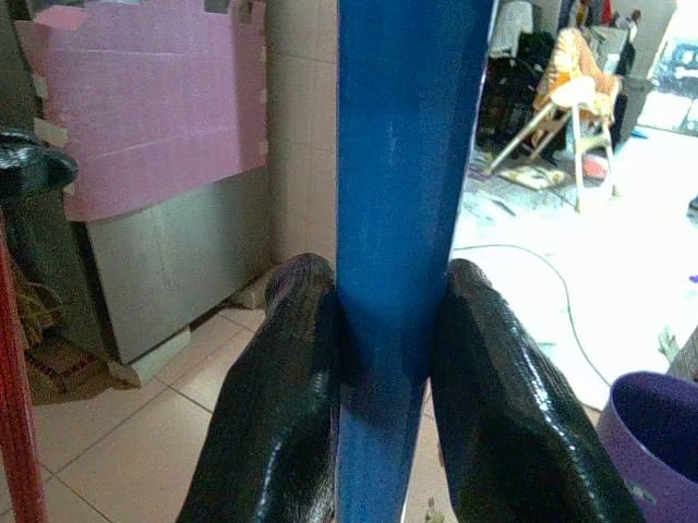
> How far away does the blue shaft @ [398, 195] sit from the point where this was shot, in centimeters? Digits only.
6.7
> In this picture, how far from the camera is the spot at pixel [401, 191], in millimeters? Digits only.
67
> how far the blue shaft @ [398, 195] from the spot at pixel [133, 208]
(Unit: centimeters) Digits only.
98.7
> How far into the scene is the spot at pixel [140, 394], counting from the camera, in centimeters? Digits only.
108.9
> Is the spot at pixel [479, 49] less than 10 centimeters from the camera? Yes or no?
Yes.
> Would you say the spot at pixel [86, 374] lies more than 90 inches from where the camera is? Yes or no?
No.
